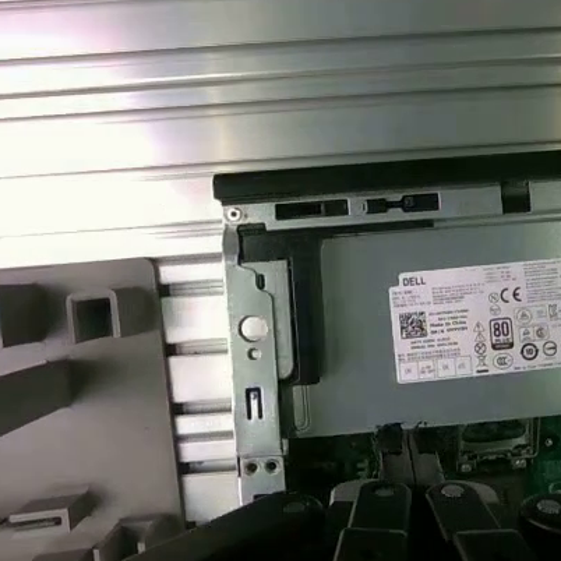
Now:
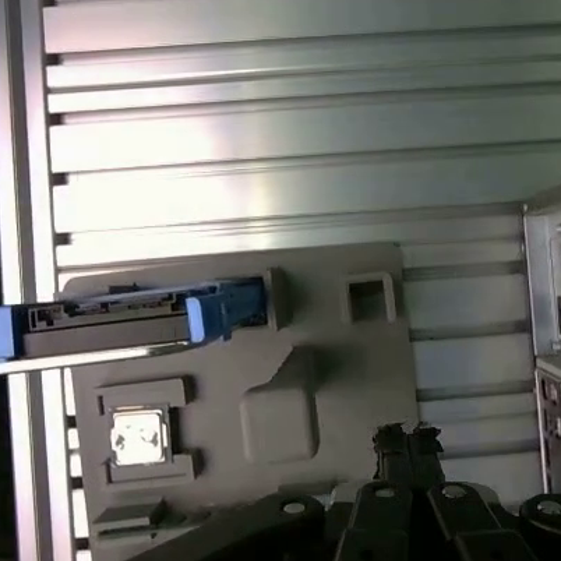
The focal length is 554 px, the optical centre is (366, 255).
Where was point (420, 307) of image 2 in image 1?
[179, 323]
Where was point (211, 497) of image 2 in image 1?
out of view
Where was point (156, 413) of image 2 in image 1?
out of view
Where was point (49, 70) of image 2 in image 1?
out of view
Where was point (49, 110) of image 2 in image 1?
out of view
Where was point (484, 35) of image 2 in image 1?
[245, 52]
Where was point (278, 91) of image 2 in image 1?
[39, 110]
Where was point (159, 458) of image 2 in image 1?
out of view
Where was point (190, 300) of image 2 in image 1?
out of view
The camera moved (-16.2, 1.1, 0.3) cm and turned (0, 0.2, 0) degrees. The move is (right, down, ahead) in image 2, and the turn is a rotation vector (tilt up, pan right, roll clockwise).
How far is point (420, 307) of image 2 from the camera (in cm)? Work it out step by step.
In image 1: (179, 323)
Lens distortion: small
Without the rotation = (179, 323) rotated by (0, -0.2, 0) degrees = (177, 323)
Shift in x = 177 - 420 = -243 px
Pixels from centre = 177 - 366 = -189 px
Depth = (focal length · move right - pixels from centre · move ahead) / shift = (554 · (-16.2) - (-189) · 0.3) / (-243) = (-8974.8 - (-56.7)) / (-243) = -8918.1 / (-243) = 36.7 cm
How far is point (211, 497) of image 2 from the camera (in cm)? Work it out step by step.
In image 1: out of view, so can't triangulate
Depth by eye ≈ 34.7 cm
